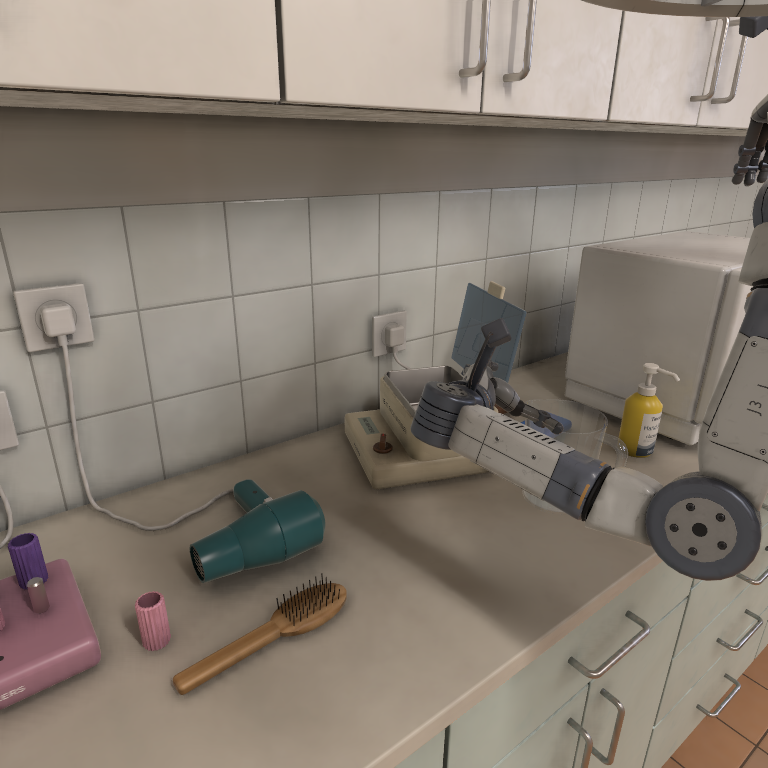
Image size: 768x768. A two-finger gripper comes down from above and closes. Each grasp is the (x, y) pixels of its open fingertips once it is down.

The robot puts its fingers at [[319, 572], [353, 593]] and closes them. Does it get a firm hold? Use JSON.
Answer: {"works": false, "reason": "slips"}

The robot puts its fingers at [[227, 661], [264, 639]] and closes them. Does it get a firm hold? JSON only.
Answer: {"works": false, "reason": "too_narrow"}

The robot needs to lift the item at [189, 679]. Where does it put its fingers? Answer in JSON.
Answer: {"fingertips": [[257, 621], [281, 649]]}

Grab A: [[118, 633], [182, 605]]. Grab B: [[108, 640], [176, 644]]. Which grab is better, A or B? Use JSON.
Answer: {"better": "A", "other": "slips"}

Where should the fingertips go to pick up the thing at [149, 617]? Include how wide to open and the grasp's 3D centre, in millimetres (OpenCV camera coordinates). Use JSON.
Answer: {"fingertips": [[128, 630], [177, 614]], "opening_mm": 51, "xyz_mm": [-256, 264, 635]}

